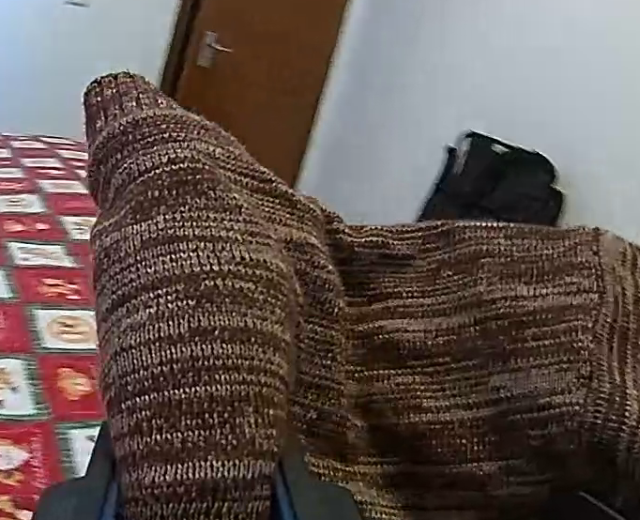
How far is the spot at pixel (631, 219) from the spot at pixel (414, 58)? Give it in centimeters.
My estimate is 112 cm.
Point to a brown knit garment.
(421, 355)
